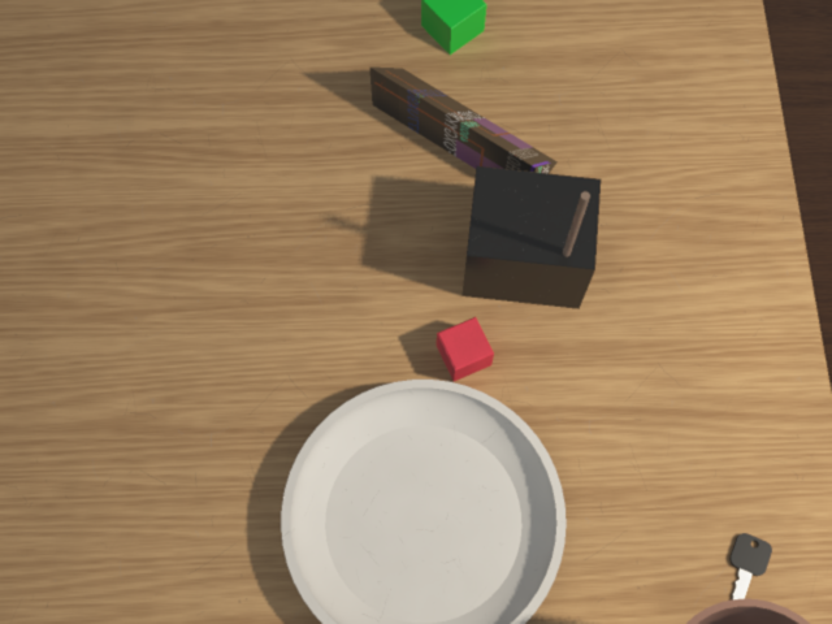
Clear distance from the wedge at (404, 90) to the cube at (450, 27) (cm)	2.4
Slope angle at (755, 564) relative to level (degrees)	0
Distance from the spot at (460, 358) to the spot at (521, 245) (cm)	6.8
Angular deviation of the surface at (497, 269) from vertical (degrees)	0
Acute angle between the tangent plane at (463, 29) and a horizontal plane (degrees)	89
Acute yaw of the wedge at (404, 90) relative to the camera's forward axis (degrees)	55
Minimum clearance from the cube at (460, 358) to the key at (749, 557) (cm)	15.4
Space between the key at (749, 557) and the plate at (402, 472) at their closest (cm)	8.8
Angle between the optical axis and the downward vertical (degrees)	20
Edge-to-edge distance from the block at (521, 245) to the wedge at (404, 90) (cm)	1.1
